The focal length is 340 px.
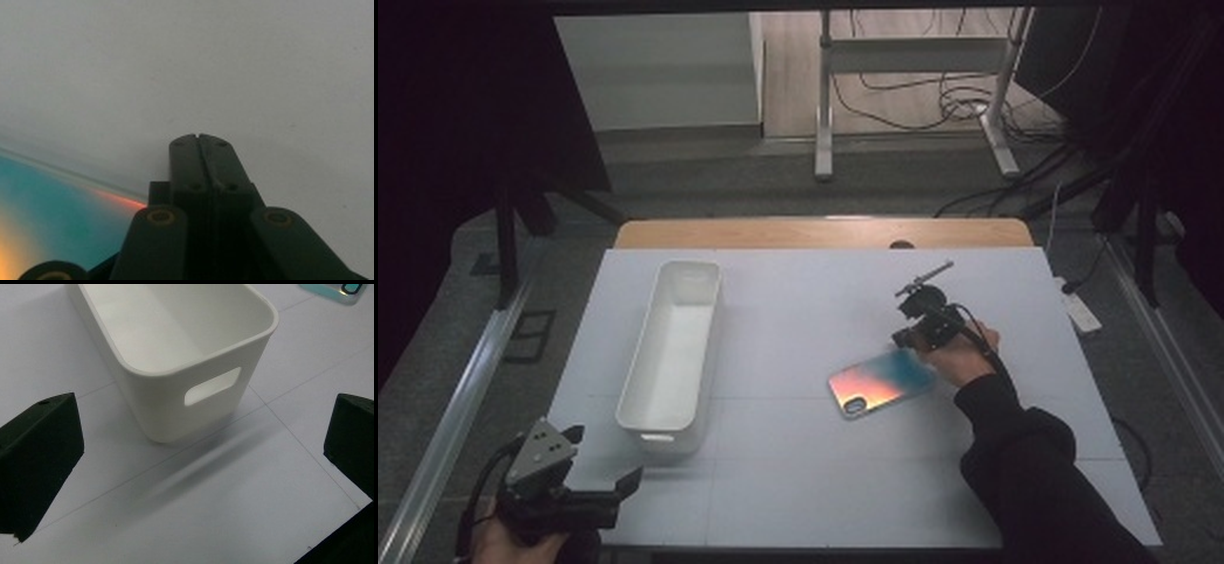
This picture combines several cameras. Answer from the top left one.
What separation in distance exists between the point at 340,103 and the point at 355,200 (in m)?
0.035

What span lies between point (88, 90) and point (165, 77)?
2.9 cm

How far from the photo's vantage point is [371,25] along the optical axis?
0.134 meters

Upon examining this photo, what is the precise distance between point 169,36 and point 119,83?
2.7 cm

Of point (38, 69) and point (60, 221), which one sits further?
point (38, 69)

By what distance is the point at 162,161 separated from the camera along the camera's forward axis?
12.1cm

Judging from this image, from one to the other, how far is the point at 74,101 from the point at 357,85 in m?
0.105

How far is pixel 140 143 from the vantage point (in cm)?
12.3

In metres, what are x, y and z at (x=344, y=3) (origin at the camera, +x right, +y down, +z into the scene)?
(0.061, -0.053, 0.136)

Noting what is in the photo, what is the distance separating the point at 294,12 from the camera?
0.444 ft

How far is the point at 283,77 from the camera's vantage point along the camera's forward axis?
0.422 ft

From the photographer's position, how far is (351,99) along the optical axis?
0.127 meters

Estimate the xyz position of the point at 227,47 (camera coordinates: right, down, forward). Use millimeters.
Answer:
(15, -35, 132)

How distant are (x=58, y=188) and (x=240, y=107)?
0.070 meters

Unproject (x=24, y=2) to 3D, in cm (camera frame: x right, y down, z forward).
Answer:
(-6.7, -5.7, 13.7)

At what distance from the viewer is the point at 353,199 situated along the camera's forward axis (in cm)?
11.8

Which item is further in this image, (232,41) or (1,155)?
(232,41)

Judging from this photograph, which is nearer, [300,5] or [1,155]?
[1,155]

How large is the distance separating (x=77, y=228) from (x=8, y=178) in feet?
0.097

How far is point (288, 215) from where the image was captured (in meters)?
0.073

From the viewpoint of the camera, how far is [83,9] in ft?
0.445
